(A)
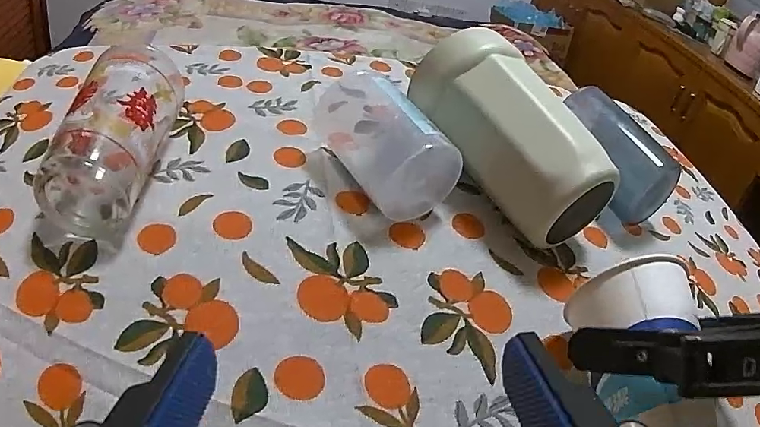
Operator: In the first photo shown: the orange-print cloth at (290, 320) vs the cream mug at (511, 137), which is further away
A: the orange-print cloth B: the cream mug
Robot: B
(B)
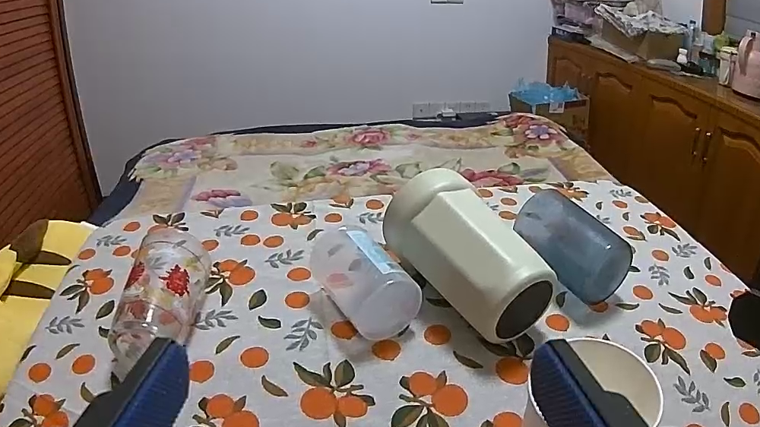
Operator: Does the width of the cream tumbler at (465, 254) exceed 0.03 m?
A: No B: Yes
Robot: B
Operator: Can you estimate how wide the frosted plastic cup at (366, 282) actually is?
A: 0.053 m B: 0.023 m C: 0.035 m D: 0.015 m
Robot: A
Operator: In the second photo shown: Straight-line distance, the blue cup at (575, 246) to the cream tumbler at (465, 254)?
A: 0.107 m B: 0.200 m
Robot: A
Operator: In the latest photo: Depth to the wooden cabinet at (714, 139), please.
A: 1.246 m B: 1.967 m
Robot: A
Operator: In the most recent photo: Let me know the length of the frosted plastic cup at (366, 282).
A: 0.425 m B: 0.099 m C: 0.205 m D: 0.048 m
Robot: B
